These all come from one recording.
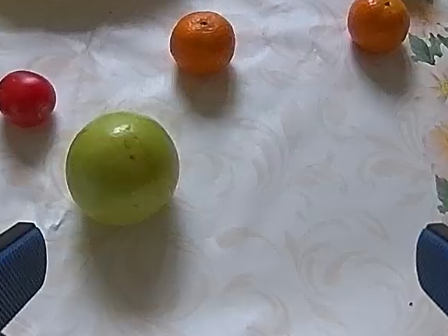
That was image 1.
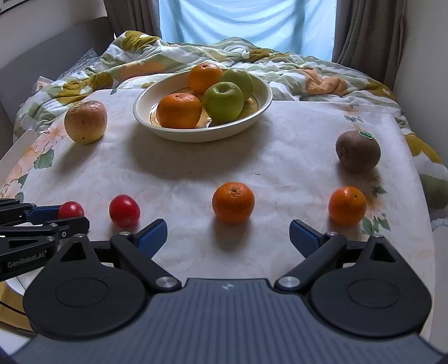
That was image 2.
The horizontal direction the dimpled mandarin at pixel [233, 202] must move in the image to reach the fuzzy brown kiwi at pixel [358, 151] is right.
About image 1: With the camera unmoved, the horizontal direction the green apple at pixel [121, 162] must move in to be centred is right.
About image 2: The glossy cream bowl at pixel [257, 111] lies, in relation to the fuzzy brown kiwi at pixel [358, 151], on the left side of it in the image.
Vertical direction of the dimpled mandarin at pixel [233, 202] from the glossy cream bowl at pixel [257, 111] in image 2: down
